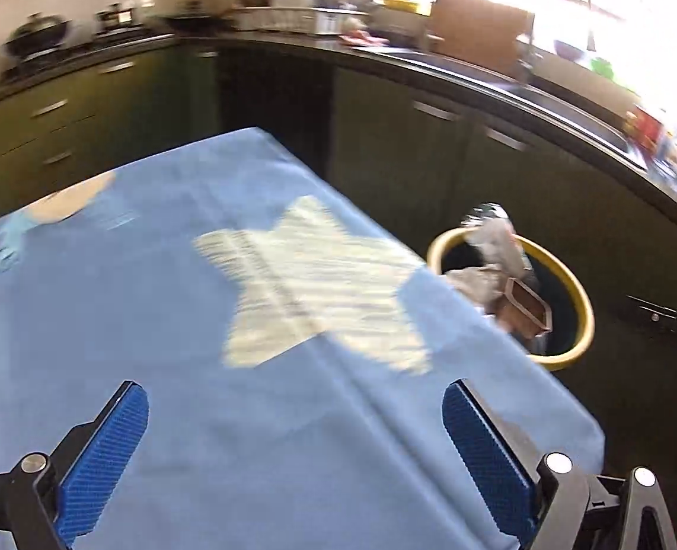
line length the bin seen at (582,311) to the blue cloth seen at (176,370) ... 47.2 cm
line length the tray seen at (529,305) to the spot at pixel (366,311) ... 24.6 cm
line length the spot at pixel (355,64) to the spot at pixel (239,263) ... 76.3 cm
line length the spot at pixel (191,90) to the spot at pixel (581,119) ... 151.6 cm
